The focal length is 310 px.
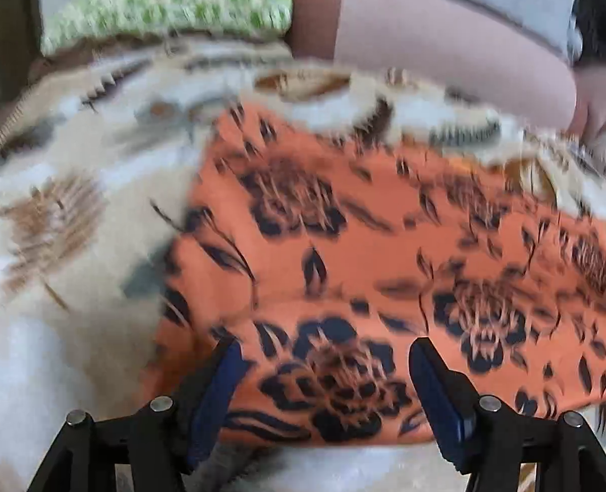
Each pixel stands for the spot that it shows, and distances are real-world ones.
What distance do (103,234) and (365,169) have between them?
8.52 inches

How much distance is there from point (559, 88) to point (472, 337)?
0.751 meters

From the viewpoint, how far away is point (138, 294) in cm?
17.1

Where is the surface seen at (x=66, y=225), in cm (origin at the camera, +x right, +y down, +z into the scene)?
(-19.2, -2.0, 19.7)

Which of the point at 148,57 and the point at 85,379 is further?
the point at 148,57

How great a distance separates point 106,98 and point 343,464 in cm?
49.5

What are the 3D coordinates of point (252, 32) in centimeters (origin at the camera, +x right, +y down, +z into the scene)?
(-8.9, -35.1, 41.4)

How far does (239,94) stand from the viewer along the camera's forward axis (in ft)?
1.167

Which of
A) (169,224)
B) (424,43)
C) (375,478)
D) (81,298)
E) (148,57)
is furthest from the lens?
(424,43)

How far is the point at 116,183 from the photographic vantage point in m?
0.233

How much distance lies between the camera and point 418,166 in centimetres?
27.8

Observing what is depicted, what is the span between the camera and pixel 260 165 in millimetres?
219

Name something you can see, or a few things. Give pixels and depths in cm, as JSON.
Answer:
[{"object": "pink cushion", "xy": [425, 42], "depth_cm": 47.0}]

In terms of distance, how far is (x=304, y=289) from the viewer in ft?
0.564

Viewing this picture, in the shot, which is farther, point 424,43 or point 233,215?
point 424,43

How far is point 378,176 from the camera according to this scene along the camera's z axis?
0.252 m

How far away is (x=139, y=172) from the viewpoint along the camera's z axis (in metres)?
0.245

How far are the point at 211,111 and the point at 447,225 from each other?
10.94 inches
